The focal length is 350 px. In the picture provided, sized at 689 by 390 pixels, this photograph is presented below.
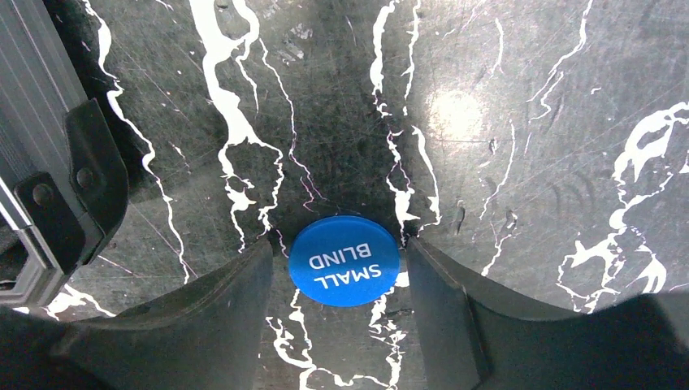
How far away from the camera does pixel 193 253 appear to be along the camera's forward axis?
154mm

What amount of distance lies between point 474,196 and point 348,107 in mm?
61

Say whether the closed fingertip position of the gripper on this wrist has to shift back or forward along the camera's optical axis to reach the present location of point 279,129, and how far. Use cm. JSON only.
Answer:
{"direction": "back", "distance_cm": 2.3}

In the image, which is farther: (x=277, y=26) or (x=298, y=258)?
(x=298, y=258)

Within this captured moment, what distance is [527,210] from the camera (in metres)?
0.144

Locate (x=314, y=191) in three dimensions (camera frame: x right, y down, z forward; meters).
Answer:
(-0.012, -0.003, 0.139)

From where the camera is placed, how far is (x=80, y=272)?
6.26 inches

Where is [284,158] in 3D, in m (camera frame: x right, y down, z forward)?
(-0.022, -0.015, 0.131)

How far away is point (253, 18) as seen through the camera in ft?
0.353

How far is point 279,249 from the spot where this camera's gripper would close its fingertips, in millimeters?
22

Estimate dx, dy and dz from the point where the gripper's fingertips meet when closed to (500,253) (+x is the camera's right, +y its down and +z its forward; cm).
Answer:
(7.6, 0.6, 0.5)

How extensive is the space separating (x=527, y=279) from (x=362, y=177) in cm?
9.5

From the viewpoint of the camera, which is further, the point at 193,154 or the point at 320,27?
the point at 193,154

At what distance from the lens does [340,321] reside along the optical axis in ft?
0.579

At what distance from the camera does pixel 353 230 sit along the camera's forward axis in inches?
5.55

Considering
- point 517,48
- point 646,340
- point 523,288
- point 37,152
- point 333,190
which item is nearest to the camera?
point 646,340

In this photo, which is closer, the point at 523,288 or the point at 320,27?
the point at 320,27

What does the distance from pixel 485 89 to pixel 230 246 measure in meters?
0.118

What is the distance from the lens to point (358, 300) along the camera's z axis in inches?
6.18

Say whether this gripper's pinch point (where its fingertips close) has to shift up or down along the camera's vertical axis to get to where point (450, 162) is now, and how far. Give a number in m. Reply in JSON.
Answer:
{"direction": "up", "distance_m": 0.031}

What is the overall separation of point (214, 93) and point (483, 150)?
98 mm

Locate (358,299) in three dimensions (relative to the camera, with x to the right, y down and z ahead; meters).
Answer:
(0.006, 0.045, 0.157)

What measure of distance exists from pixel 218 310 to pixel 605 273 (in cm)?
17.0

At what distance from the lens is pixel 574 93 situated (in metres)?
0.120

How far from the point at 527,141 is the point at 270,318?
14.0 cm

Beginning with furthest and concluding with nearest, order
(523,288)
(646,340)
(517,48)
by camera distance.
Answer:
(523,288) > (517,48) > (646,340)

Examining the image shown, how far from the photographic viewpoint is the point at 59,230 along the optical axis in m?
0.093
